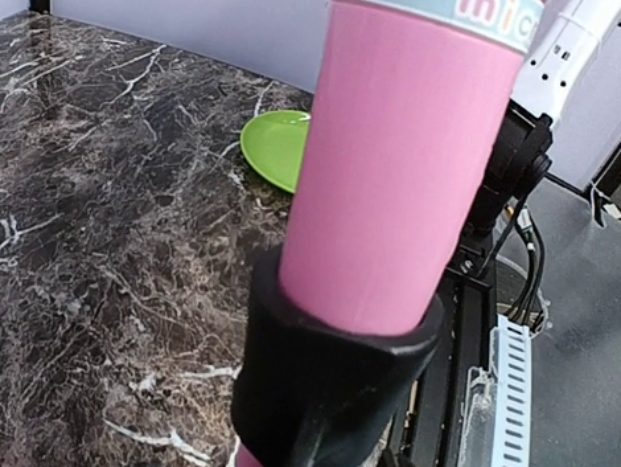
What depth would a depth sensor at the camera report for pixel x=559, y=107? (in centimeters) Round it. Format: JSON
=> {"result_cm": 37}
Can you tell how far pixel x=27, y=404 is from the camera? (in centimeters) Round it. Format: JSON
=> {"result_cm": 24}
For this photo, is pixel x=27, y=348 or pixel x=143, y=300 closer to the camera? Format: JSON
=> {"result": "pixel x=27, y=348"}
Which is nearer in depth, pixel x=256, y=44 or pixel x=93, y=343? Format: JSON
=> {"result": "pixel x=93, y=343"}
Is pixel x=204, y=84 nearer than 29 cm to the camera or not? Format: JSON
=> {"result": false}
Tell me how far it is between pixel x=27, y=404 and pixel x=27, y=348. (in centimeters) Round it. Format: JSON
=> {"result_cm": 4}
